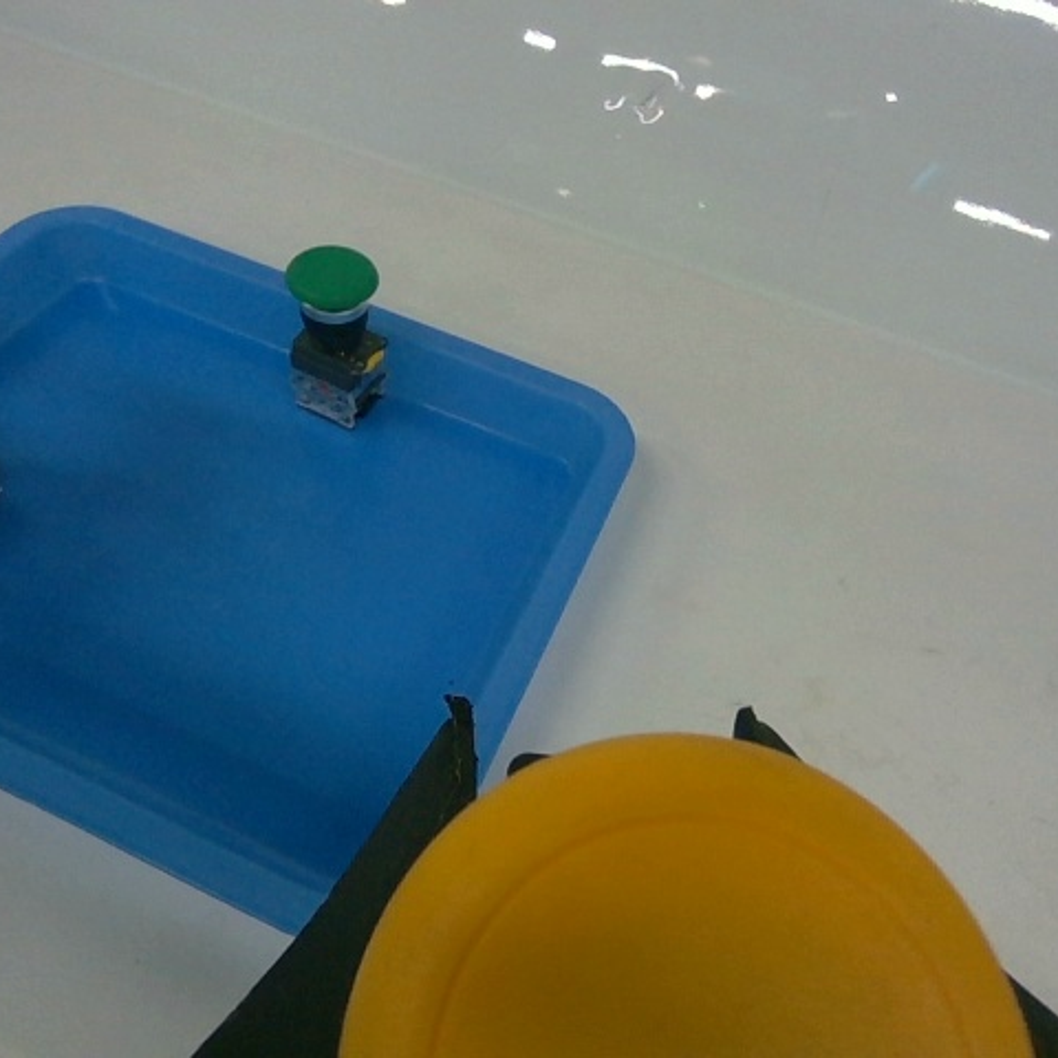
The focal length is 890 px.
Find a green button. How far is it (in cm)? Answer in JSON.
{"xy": [333, 307], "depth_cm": 35.9}
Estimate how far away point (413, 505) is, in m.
0.391
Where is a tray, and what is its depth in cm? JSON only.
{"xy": [241, 598], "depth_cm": 35.3}
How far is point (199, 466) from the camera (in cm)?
39.1
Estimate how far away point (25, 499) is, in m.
0.369
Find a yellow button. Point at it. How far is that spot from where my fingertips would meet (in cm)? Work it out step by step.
Where the fingertips would meet: at (595, 750), depth ≈ 10.1 cm
Yellow button: at (682, 918), depth ≈ 6.5 cm
Forward = object depth − fingertip depth = 6.5 − 10.1 = -3.6 cm
Right of the fingertips ≈ 0.3 cm
Down from the fingertips ≈ 0.4 cm
Straight-line distance = √(forward² + right² + down²) = √((-3.6)² + 0.3² + 0.4²) = 3.6 cm
